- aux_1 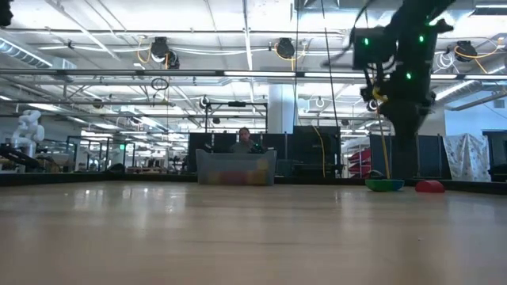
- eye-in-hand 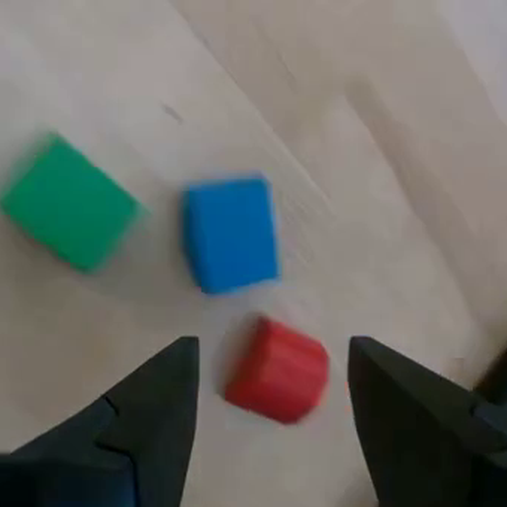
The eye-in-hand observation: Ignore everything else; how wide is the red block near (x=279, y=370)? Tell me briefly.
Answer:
Around 36 mm, I'd say.
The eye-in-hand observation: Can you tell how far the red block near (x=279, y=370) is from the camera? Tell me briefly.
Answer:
Roughly 184 mm from the viewpoint.
